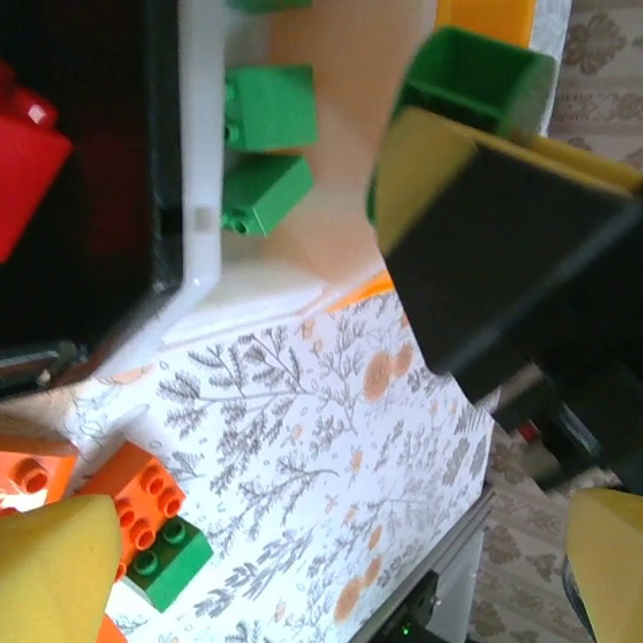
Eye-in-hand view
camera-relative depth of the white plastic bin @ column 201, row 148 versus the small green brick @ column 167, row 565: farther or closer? closer
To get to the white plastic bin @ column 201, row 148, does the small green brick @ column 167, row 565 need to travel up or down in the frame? up
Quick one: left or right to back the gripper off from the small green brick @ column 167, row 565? right
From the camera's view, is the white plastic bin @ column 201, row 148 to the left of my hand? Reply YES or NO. YES
